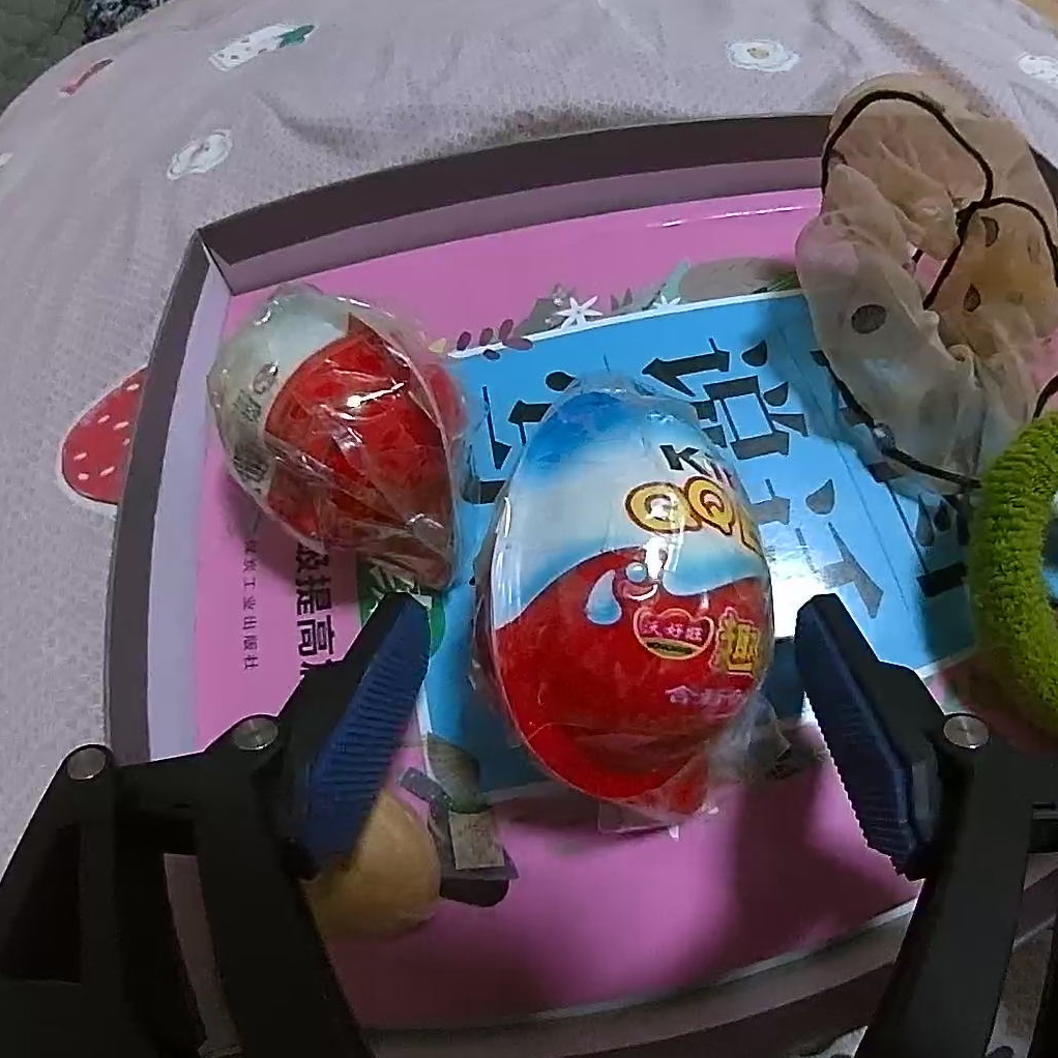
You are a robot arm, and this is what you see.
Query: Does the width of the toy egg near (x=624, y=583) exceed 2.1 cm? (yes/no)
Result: Yes.
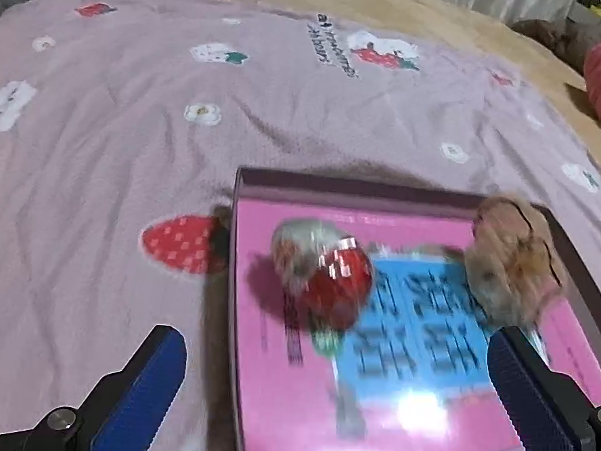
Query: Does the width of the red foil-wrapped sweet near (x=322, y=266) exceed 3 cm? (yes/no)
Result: Yes.
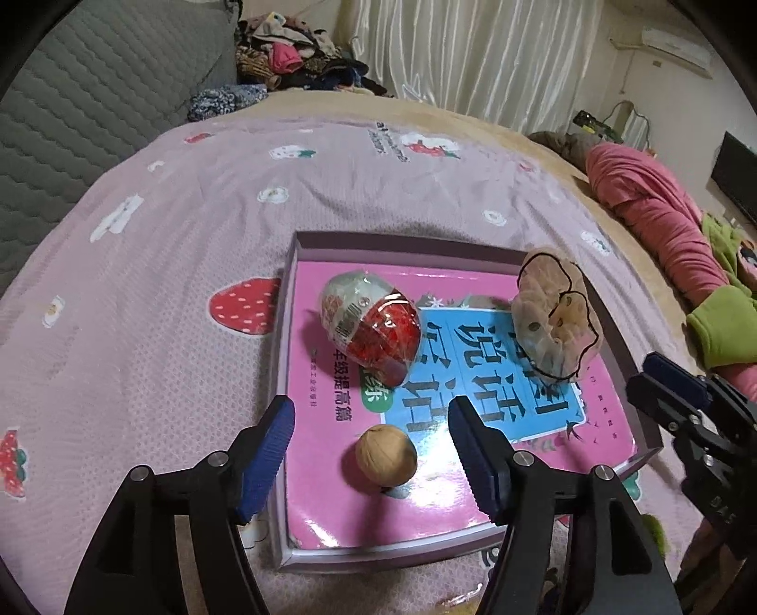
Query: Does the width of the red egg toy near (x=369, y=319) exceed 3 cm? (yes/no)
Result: Yes.
